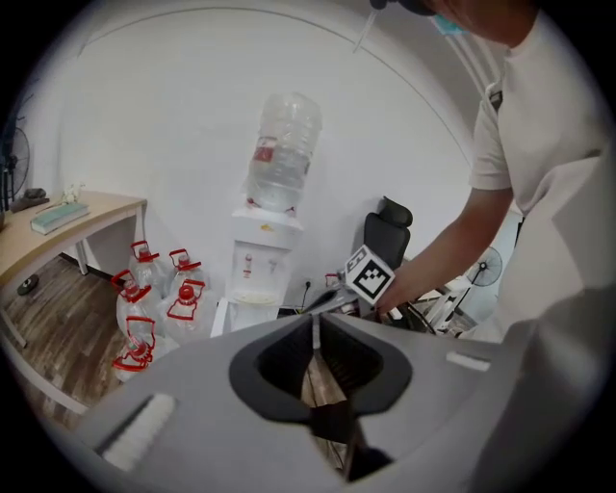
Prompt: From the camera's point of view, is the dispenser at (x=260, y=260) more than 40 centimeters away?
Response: yes

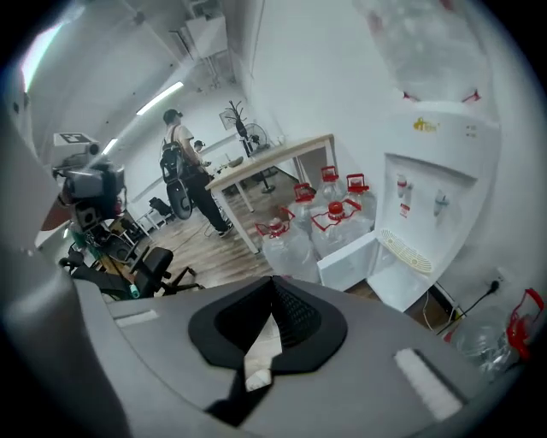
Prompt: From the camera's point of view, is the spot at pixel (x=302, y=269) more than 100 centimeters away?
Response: no

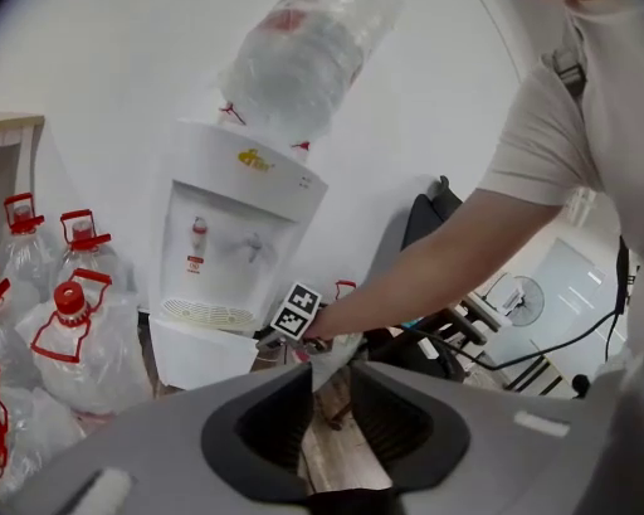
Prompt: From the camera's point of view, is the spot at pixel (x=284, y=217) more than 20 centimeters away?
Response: yes

